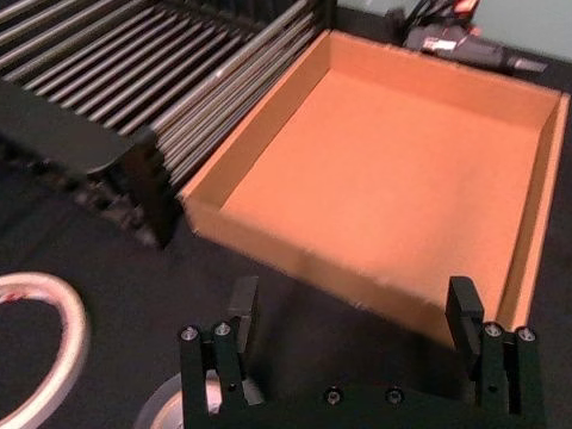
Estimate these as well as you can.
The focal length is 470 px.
> Depth to the white tape at (47, 288), please. Give it in cm. Roughly is fine. Use a full sentence.
In this image, the depth of the white tape at (47, 288) is roughly 27 centimetres.
> Teleop here, how wide is the brown box at (391, 172) so I can set the jaws (cm)? Roughly is fine. Use a full sentence.
The width of the brown box at (391, 172) is 20 centimetres.
> The white tape at (47, 288) and the brown box at (391, 172): distance (cm)? Roughly is fine. Use a full sentence.
Measured point to point, the white tape at (47, 288) and the brown box at (391, 172) are 23 centimetres apart.
> How far is the brown box at (391, 172) from me, looking through this camera (cm)? Roughly is fine. Use a full sentence.
The depth of the brown box at (391, 172) is 34 centimetres.
